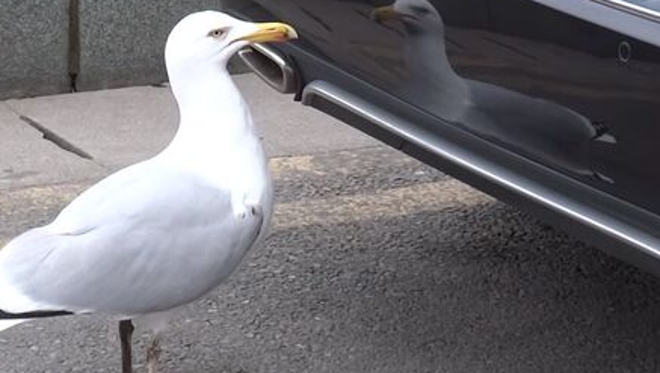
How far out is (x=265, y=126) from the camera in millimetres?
5613

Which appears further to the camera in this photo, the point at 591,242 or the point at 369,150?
the point at 369,150

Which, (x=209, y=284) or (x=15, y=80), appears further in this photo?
(x=15, y=80)

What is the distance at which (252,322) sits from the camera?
4134mm

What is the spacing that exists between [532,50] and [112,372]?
45.4 inches

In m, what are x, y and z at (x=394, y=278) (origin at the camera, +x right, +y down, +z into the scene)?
(0.15, 0.21, 4.41)

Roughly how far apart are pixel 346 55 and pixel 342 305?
2.25 feet

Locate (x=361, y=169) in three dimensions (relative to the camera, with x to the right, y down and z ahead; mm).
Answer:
(85, -45, 5183)

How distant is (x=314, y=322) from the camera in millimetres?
4137

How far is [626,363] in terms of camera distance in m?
3.98

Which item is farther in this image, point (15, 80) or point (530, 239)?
point (15, 80)

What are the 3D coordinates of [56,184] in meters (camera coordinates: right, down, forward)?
(-0.71, 0.00, 5.00)

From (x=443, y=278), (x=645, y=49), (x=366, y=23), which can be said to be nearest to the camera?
(x=645, y=49)

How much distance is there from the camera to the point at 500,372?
391 centimetres

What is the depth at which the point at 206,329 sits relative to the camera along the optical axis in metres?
4.10

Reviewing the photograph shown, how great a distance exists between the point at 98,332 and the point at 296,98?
2.13 feet

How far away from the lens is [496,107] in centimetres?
341

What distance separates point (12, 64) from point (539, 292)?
7.01ft

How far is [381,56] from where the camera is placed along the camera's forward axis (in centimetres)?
368

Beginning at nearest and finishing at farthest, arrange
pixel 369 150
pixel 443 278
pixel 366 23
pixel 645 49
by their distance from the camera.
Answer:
pixel 645 49 → pixel 366 23 → pixel 443 278 → pixel 369 150

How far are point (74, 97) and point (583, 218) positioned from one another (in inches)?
114

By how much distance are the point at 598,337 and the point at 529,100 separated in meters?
0.93

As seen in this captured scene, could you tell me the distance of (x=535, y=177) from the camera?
11.1 ft
